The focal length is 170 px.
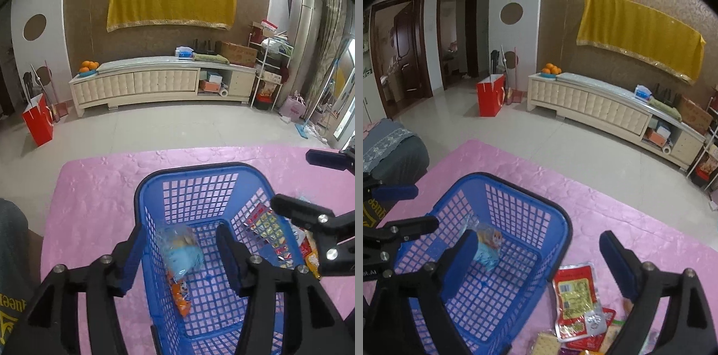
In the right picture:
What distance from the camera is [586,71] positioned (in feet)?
4.426

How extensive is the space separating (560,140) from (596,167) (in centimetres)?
35.2

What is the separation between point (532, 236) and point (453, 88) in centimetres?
288.4

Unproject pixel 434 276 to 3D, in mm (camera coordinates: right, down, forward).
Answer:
(-53, 48, 59)

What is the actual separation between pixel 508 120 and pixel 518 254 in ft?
4.382

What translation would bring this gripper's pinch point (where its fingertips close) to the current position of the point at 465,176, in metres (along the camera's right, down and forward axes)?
(-0.109, -0.044, 0.101)

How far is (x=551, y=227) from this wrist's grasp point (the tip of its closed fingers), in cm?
9.3

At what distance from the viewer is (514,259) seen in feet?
0.870

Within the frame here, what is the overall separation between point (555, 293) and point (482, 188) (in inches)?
8.14

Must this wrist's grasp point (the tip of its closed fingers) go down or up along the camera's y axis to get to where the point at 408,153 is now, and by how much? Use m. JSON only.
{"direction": "up", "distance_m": 0.146}

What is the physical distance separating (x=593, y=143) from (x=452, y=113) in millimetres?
1457

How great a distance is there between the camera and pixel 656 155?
4.087 feet

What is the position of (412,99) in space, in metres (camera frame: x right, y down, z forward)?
(-2.283, -1.452, 2.102)

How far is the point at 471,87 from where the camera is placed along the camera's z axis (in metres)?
2.178

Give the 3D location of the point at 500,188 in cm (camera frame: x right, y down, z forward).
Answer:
(-5.5, 1.5, 22.6)

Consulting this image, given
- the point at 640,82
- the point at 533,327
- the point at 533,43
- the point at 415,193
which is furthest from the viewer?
the point at 533,43

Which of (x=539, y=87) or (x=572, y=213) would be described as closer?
(x=572, y=213)

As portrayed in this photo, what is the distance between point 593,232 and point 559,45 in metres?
1.711

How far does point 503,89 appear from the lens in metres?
1.493

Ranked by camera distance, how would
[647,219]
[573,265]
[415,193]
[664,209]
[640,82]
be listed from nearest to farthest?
[415,193], [573,265], [647,219], [664,209], [640,82]

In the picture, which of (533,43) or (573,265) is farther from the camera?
(533,43)

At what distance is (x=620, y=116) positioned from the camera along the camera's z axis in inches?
46.61

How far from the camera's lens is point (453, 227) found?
0.230 meters

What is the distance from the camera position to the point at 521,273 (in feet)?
0.816

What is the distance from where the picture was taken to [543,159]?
1.085 m

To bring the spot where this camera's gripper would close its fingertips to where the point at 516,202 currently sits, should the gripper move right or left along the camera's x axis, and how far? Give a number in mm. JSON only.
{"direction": "left", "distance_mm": 32}

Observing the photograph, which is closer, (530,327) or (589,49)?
(530,327)
